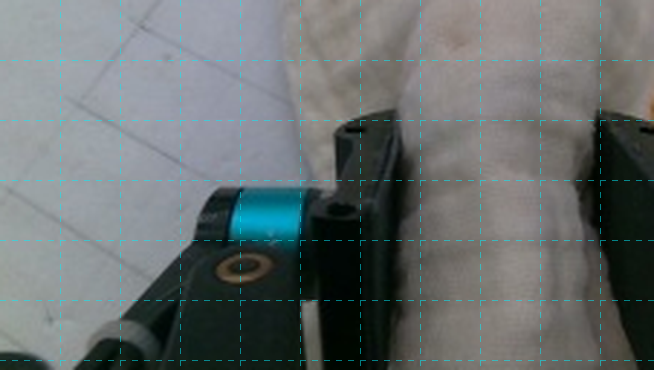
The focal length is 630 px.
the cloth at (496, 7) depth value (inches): 3.3
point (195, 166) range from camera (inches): 4.8
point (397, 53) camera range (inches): 3.6
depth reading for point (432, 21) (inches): 3.4
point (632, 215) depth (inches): 2.8
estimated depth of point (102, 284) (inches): 4.7
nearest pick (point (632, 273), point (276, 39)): point (632, 273)
